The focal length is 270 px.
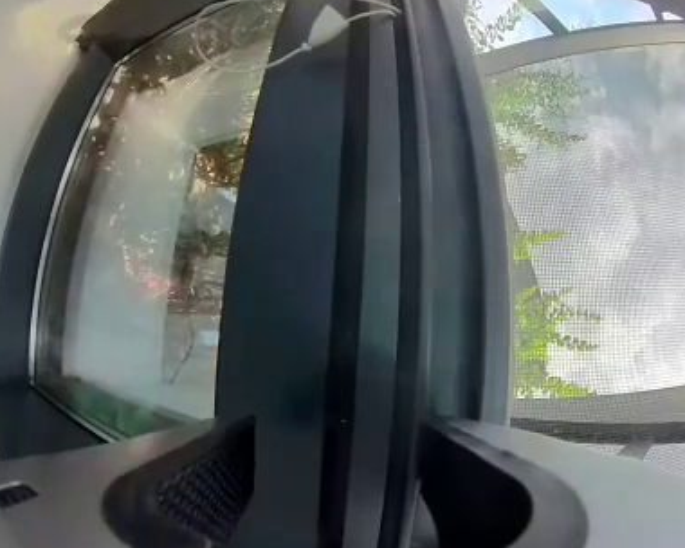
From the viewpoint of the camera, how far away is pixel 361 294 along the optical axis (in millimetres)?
100

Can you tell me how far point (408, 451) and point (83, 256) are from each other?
2.072ft

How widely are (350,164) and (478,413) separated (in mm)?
111

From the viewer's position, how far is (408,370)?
3.71 inches

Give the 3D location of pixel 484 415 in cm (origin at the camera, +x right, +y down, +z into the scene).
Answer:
(5.3, 5.3, 8.9)

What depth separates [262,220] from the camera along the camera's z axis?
0.121m

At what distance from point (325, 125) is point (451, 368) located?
0.117 m

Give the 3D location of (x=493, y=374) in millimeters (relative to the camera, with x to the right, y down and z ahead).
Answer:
(57, 37, 92)

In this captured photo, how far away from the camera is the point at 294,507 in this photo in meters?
0.095

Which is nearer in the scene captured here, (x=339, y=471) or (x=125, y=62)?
(x=339, y=471)

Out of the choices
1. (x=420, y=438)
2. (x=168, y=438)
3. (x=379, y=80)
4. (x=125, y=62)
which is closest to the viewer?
(x=168, y=438)

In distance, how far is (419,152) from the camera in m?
0.106

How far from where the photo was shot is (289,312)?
10.9cm

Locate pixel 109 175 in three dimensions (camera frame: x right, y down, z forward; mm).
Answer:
(-467, -202, 435)

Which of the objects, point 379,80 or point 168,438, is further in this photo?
point 379,80

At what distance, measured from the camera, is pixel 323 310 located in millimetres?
105

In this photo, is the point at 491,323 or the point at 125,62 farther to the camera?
the point at 125,62

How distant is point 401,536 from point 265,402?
77mm

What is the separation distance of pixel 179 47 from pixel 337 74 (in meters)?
0.619

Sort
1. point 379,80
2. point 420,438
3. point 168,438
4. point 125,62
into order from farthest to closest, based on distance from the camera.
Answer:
point 125,62
point 379,80
point 420,438
point 168,438

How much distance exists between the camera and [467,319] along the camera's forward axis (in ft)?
0.324

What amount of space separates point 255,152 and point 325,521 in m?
0.180

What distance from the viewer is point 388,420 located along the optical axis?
92mm
